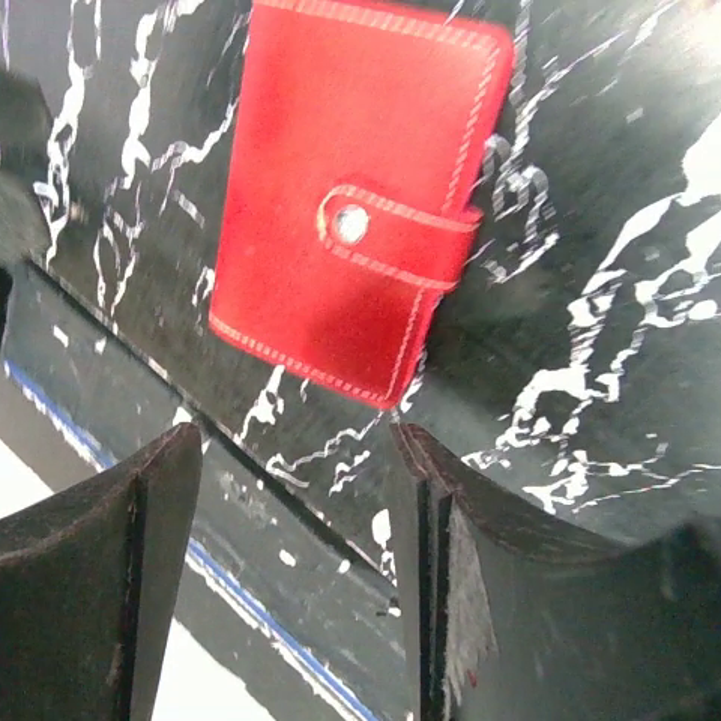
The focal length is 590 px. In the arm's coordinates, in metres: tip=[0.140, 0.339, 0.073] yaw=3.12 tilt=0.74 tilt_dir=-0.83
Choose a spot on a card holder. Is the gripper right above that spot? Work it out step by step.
Card holder: pixel (371, 101)
Where the gripper would land: (361, 383)
Gap right in the image ≈ 0.001 m
Gap up in the image ≈ 0.079 m
Image right, in the arm's axes = (cos(yaw), sin(yaw)) = (cos(3.12), sin(3.12)) = (-1.000, 0.022)
Image up, in the arm's axes = (-sin(yaw), cos(yaw)) = (-0.022, -1.000)
Move = gap right × image right + gap up × image up = 0.001 × (-1.000, 0.022) + 0.079 × (-0.022, -1.000) = (-0.003, -0.079) m
Goal = tip + move = (0.140, 0.339) + (-0.003, -0.079) = (0.137, 0.260) m
Distance to move = √((-0.003)² + (-0.079)²) = 0.079 m
Lined up (within 0.02 m)? 0.079 ≥ 0.02, so no
